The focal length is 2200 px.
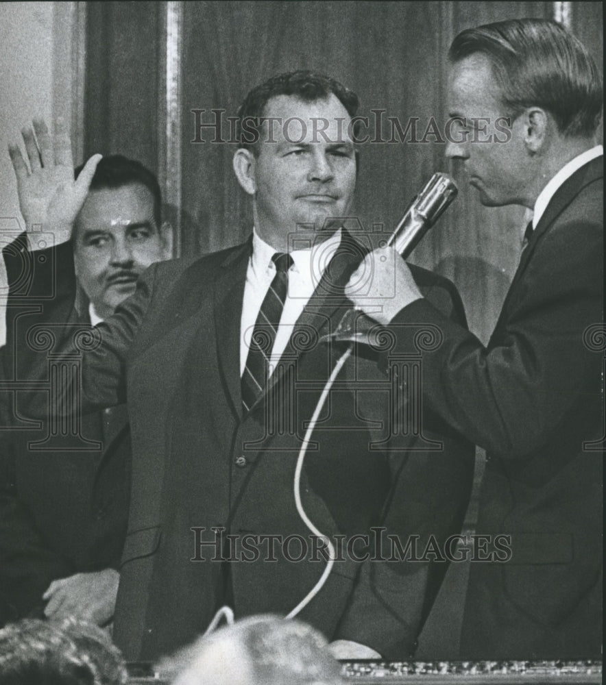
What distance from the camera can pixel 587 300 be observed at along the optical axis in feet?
24.2

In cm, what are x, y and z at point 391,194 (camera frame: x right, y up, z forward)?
(30, 50, 747)

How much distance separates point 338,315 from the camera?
24.1ft

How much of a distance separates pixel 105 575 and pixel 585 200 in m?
2.03

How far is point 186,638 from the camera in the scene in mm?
7156

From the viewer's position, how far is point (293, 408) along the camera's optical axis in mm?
7277

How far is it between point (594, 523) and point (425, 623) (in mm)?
656

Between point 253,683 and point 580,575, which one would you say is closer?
point 253,683

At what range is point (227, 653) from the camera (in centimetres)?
348

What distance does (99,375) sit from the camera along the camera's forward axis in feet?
24.1

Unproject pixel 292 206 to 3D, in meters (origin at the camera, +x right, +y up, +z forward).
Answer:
(-0.04, 0.46, 7.46)

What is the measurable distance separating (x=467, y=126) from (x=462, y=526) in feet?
4.50

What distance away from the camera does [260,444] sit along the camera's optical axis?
7254 mm

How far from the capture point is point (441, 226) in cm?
748

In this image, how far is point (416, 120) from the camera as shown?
7.57m

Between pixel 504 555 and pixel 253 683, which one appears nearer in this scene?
pixel 253 683

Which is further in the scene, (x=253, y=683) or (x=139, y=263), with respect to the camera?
(x=139, y=263)

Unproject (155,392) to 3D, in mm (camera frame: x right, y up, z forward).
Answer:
(-490, -168, 7352)

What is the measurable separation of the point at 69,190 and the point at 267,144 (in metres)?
0.69

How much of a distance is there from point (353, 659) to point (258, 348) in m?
1.08

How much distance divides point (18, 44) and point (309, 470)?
69.1 inches
